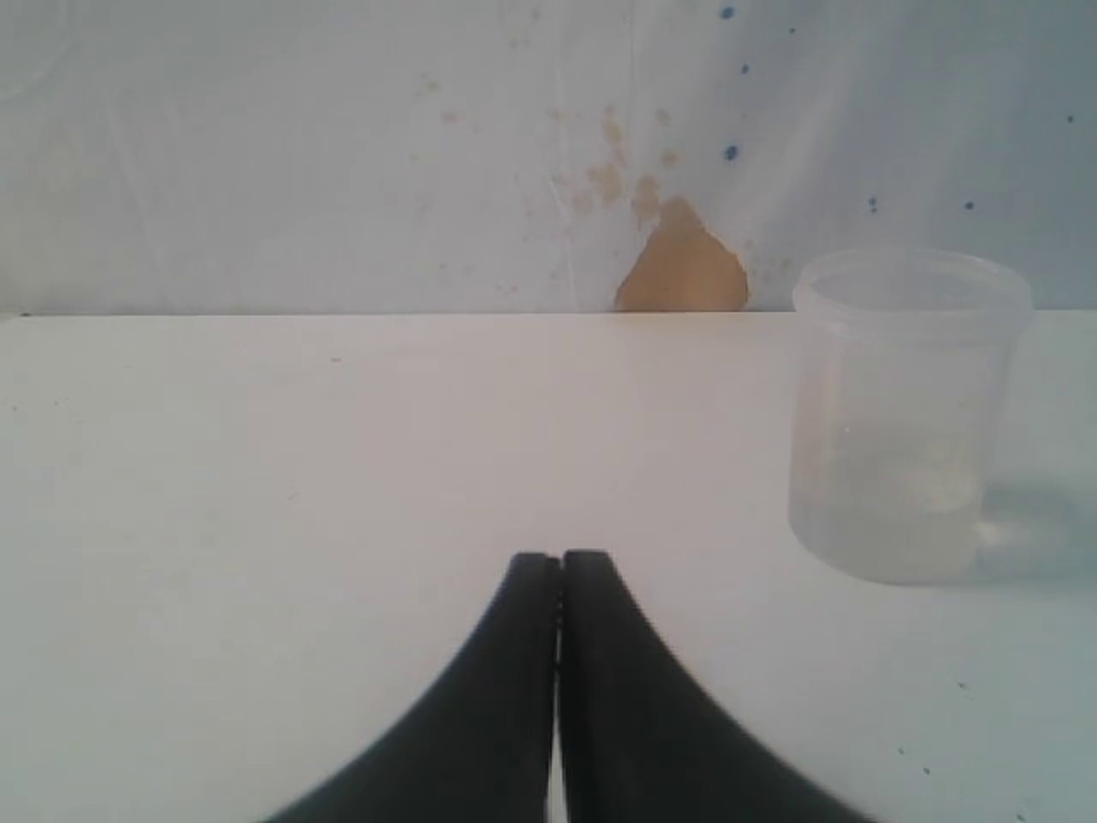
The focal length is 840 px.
- What is the real-world size of the frosted plastic cup at its longest? No need to be exact. Tell me briefly.
- The object referred to as the frosted plastic cup is roughly 16cm long.
- What is the distance between the camera and the frosted plastic cup? No need to be exact. Tell me briefly.
- From the lens, the frosted plastic cup is about 35cm away.
